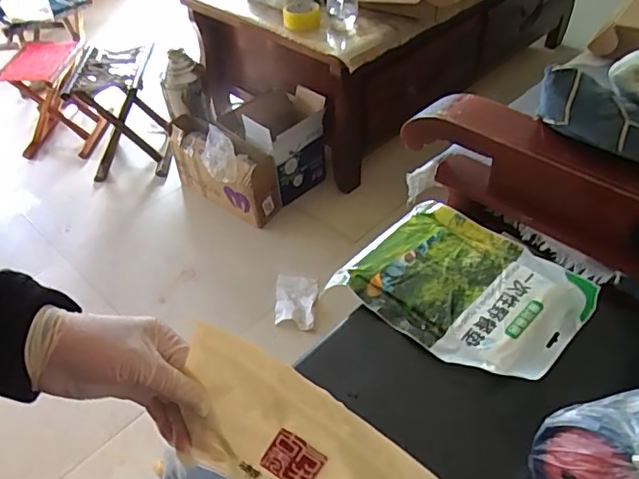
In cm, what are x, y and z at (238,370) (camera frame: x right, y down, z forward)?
(-5.4, 8.8, 36.0)

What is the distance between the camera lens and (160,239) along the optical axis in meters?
1.794

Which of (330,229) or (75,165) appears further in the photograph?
(75,165)

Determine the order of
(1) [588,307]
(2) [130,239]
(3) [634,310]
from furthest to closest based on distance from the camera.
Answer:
(2) [130,239] > (3) [634,310] > (1) [588,307]

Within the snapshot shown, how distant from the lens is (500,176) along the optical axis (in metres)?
0.999

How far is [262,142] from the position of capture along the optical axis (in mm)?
1561

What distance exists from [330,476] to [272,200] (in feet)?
4.303

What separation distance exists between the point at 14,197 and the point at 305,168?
1.137 m

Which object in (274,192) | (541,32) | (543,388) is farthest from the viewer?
(541,32)

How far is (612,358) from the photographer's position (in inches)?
39.88

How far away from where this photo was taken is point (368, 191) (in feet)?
5.702

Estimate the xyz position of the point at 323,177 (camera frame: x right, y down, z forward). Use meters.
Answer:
(0.013, -0.203, 1.787)

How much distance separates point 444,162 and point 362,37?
53.7 cm

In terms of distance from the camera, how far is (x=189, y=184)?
178.6 centimetres

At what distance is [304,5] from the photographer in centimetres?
152.9

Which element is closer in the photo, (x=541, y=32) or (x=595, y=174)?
(x=595, y=174)

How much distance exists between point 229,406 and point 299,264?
127.3 cm

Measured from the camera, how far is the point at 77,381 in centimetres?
35.3

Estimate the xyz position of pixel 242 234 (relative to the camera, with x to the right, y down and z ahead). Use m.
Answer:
(-0.245, -0.017, 1.706)

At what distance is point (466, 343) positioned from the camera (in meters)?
0.696

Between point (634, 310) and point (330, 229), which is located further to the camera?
point (330, 229)

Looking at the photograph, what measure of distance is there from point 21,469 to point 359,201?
1.119 meters

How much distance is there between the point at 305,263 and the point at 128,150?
0.816 meters
